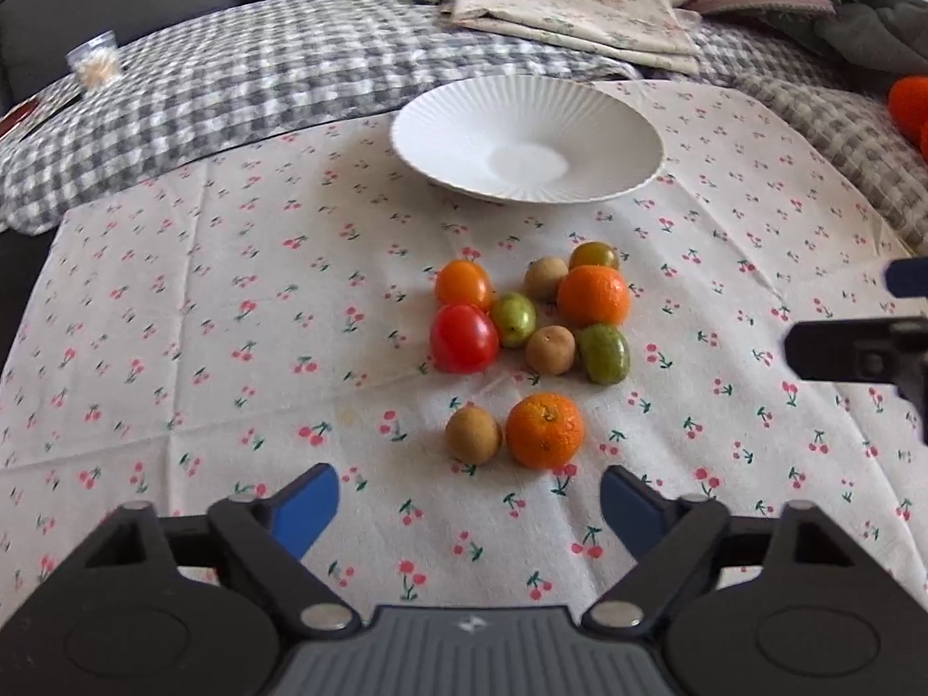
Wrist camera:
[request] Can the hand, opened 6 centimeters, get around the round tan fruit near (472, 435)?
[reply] Yes
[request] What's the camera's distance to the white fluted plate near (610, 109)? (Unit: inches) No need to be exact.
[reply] 15 inches
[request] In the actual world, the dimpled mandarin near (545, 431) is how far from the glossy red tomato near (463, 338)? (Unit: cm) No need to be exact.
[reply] 6 centimeters
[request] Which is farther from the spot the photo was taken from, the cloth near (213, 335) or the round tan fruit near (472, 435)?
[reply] The cloth
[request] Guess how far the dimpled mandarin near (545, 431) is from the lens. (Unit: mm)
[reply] 219 millimeters
